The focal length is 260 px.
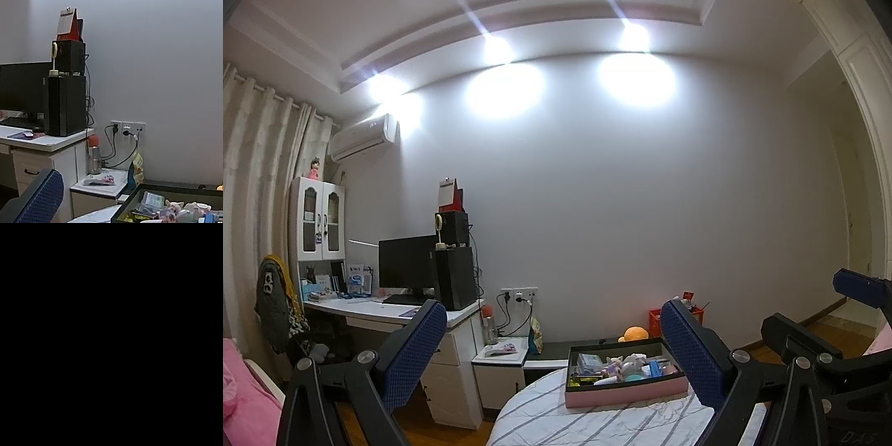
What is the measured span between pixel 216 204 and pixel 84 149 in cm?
114.0

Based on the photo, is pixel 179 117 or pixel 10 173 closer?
pixel 179 117

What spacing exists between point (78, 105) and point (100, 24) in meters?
0.593

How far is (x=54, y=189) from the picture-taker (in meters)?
0.114

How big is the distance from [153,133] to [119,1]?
0.932m

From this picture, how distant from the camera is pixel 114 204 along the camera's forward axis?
1421 mm

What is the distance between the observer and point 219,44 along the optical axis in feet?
4.871

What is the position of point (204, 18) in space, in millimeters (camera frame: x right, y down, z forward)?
(572, -594, 1505)

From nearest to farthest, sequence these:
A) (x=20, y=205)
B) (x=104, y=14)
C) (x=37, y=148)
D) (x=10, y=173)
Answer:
(x=20, y=205) → (x=37, y=148) → (x=104, y=14) → (x=10, y=173)

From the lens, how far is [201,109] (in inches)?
61.44

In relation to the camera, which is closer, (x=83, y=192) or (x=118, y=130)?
(x=83, y=192)

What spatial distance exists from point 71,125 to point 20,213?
155.5 centimetres

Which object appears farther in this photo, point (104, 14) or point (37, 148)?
point (104, 14)

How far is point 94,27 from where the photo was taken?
179.2cm

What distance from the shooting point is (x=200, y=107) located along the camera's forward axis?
61.52 inches

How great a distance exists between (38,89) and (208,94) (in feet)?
3.770

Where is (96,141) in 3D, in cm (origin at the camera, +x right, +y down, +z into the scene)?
(-10.3, 19.7, 171.7)

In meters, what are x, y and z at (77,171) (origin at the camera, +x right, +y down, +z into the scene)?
(-0.222, 0.372, 1.612)

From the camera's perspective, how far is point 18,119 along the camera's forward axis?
194.9 centimetres

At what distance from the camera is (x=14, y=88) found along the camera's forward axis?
1889 mm

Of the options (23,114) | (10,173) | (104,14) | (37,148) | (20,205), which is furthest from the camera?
(10,173)

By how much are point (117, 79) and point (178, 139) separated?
56.2cm

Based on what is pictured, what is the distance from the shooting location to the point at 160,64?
1.636 meters
